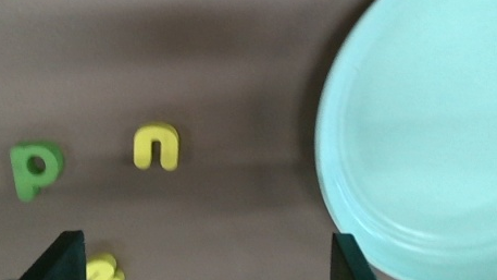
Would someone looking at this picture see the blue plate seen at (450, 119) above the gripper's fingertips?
Yes.
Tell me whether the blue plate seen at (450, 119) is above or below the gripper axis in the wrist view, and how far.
0.035 m up.
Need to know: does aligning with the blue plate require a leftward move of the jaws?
No.
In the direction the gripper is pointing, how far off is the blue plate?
0.077 m.
